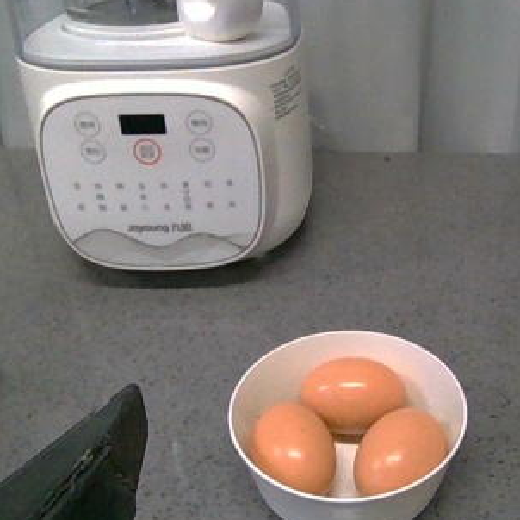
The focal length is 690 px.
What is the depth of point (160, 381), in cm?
42.7
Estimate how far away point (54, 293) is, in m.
0.513
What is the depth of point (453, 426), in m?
0.341
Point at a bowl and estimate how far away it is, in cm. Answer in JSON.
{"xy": [343, 515], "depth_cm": 30.6}
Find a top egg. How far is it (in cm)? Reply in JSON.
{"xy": [350, 391], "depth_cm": 36.4}
